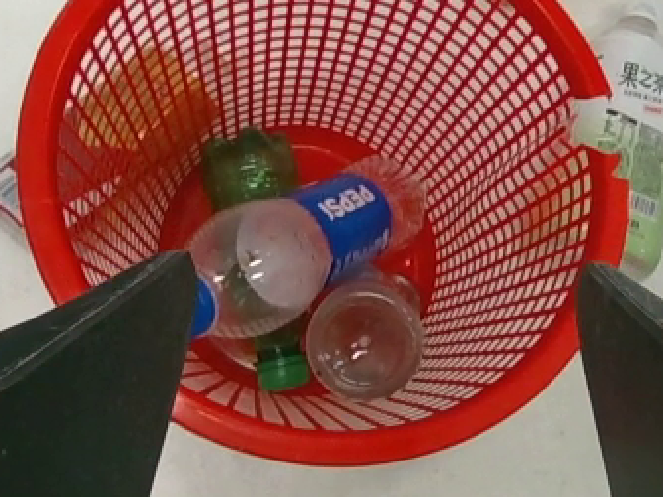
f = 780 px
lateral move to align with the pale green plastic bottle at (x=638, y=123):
Right 0.156 m
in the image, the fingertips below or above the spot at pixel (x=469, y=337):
Above
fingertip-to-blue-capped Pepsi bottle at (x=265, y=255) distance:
0.226 m
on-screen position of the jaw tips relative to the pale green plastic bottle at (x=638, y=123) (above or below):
Below
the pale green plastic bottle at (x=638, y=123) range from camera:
0.524 m
